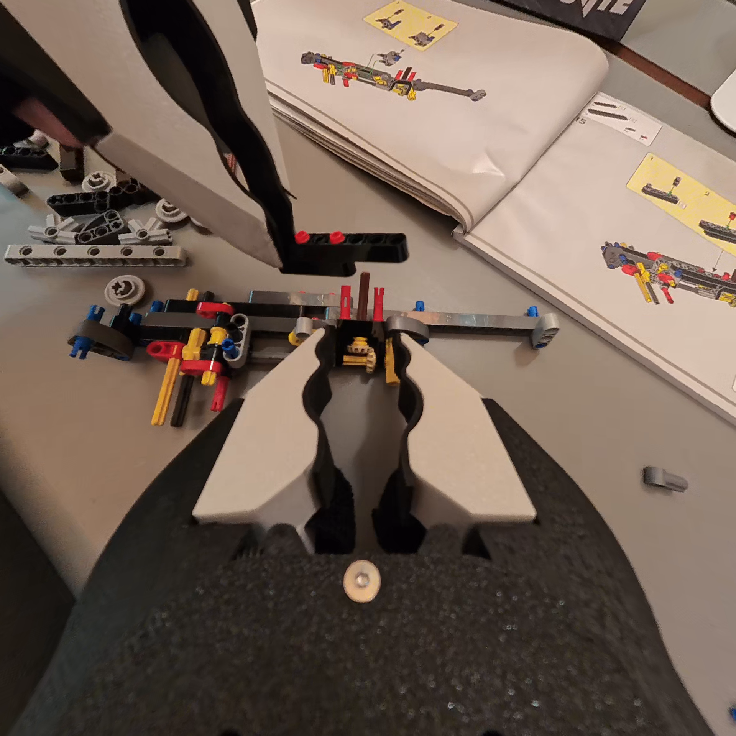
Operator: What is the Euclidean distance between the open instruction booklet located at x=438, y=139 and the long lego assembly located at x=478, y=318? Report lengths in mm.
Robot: 131 millimetres.
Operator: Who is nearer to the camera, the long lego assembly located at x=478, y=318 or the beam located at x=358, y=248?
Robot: The beam.
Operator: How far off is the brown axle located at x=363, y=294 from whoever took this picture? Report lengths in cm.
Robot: 14.7 centimetres.
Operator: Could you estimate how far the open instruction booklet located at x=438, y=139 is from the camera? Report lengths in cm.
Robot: 20.3 centimetres.
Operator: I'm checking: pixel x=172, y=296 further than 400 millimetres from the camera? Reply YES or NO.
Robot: NO.
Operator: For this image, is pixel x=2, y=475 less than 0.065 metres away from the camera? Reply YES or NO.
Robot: NO.
